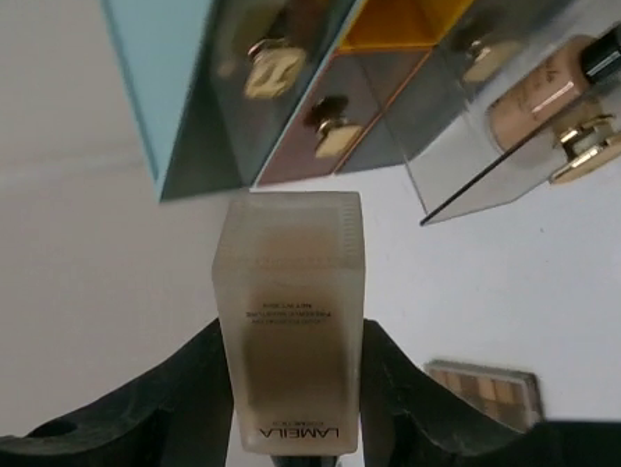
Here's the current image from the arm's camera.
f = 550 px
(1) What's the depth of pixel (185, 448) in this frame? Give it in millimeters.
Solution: approximately 87 mm
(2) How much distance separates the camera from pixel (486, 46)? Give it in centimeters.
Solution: approximately 34.4 cm
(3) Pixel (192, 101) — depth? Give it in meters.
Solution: approximately 0.308 m
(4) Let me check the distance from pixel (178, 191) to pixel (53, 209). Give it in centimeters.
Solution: approximately 54.8 cm
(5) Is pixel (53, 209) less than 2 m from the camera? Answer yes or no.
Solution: yes
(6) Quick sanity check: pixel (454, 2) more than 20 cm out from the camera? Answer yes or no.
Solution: yes
